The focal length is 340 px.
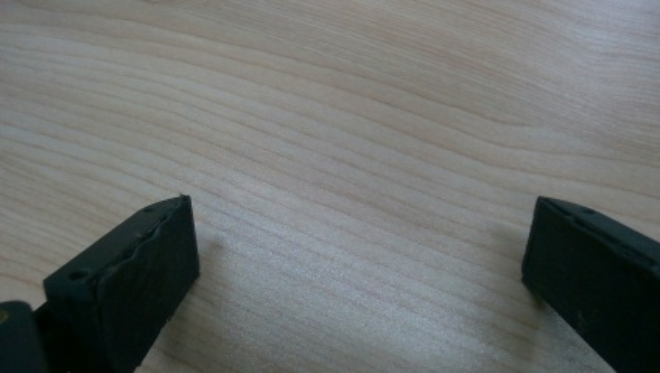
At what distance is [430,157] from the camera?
11.2cm

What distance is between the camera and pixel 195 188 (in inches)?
4.24

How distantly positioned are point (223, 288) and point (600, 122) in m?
0.136

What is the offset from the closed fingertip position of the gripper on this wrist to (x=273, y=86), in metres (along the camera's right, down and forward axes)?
(-0.030, -0.044, 0.014)

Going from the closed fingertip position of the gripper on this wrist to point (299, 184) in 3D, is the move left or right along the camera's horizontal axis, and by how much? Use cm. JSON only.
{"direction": "left", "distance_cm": 1.8}

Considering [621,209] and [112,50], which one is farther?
[112,50]

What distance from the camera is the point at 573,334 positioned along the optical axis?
8.7 centimetres

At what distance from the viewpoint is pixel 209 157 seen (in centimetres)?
11.3

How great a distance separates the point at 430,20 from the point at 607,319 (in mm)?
124

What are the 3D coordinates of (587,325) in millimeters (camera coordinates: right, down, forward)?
(51, 28, 67)

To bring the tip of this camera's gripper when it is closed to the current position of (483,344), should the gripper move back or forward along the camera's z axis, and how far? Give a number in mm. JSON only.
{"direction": "back", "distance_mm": 26}

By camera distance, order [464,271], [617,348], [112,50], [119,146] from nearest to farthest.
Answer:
[617,348] → [464,271] → [119,146] → [112,50]

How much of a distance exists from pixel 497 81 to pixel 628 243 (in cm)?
8.3

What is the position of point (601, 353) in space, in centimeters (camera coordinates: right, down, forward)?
(5.2, 3.2, 6.4)

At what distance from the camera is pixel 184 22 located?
14.3 cm

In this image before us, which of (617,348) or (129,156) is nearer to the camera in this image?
(617,348)

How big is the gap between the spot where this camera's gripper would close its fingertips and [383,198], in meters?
0.011

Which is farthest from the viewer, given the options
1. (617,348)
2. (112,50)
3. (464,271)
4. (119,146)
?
(112,50)

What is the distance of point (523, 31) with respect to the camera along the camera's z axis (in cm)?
13.9

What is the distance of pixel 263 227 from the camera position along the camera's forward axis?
0.333 ft

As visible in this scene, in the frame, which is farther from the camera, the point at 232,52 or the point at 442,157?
the point at 232,52

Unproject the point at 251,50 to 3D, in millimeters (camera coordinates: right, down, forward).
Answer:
(-31, -55, 135)

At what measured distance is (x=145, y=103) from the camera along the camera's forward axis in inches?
4.86

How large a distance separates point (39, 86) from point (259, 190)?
0.099 metres

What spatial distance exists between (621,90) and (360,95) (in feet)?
0.317

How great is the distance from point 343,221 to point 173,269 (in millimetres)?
48

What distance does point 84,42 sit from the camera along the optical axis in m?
0.138
